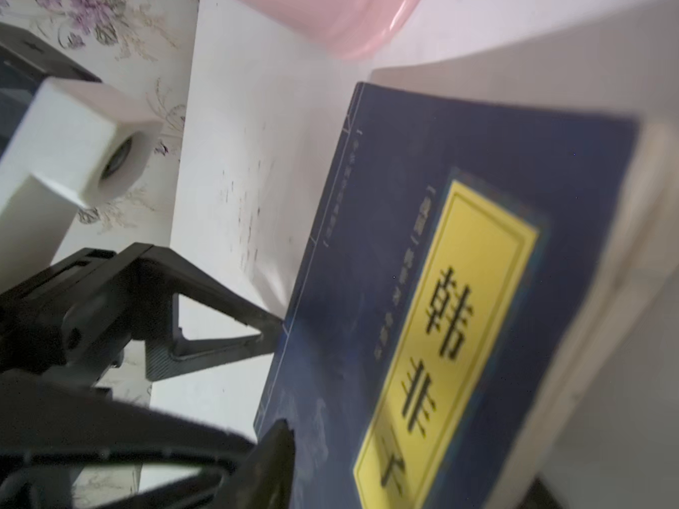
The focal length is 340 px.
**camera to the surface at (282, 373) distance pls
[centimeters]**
16.9 cm

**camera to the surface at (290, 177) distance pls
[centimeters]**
19.6 cm

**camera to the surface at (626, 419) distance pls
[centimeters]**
6.0 cm

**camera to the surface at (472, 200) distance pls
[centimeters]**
7.5 cm

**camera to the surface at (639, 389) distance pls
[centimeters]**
5.9 cm

